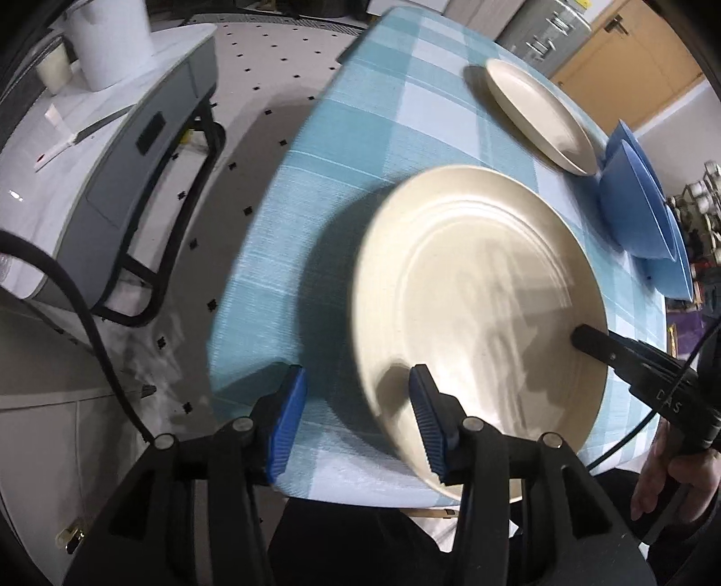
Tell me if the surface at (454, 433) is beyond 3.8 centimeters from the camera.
yes
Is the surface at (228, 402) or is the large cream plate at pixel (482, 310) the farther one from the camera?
large cream plate at pixel (482, 310)
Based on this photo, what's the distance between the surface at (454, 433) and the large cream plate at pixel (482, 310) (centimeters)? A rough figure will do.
9
